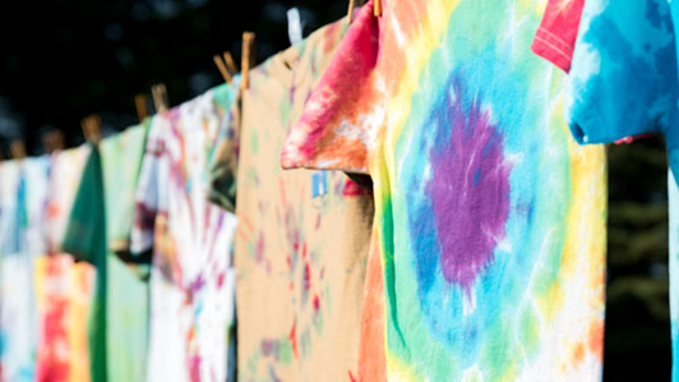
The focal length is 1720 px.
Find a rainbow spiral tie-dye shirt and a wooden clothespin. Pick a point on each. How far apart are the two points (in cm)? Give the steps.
Rainbow spiral tie-dye shirt: pixel (188, 316), depth ≈ 286.7 cm
Wooden clothespin: pixel (246, 58), depth ≈ 262.3 cm
Difference across the image ≈ 41.4 cm
Depth difference = 286.7 - 262.3 = 24.4 cm
Distance = sqrt(difference across the image^2 + depth difference^2) = sqrt(41.4^2 + 24.4^2) = 48.1 cm
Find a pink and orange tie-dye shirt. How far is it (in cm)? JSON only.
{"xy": [63, 325], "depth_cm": 353.2}
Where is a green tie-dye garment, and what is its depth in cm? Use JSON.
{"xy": [114, 286], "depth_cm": 325.8}
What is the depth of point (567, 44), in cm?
186.0
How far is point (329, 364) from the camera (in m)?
2.356
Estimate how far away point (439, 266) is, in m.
2.095
